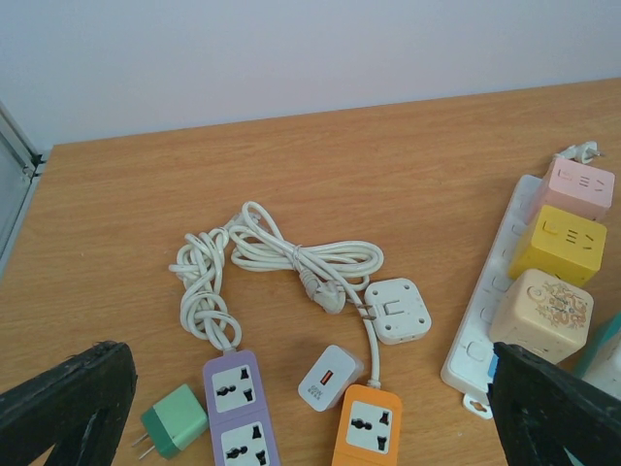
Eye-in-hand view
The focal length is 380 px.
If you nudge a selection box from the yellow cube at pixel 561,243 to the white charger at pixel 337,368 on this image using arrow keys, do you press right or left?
left

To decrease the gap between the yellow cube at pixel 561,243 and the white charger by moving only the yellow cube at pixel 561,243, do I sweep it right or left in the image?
left

